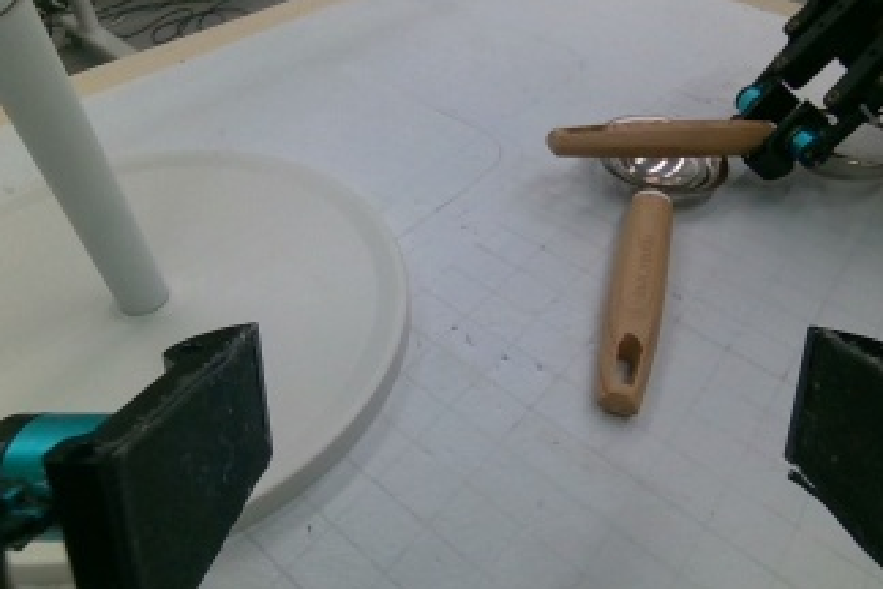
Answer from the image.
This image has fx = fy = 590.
Measured across, the wooden handle seen at (636, 306) comes to 23 mm.
From the lens, the wooden handle seen at (636, 306) is about 237 mm away.
